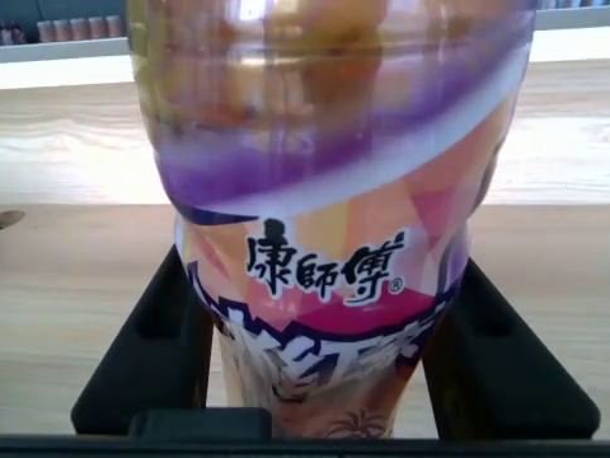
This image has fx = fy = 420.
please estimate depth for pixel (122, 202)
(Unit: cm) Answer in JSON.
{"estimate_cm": 48.6}

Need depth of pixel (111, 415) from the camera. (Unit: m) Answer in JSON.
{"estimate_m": 0.065}

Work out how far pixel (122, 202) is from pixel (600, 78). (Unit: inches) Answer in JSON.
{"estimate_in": 19.0}

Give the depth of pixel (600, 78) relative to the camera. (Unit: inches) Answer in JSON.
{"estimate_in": 13.9}

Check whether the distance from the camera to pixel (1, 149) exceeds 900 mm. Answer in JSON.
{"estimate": false}

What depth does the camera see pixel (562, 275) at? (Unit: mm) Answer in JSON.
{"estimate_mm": 331}

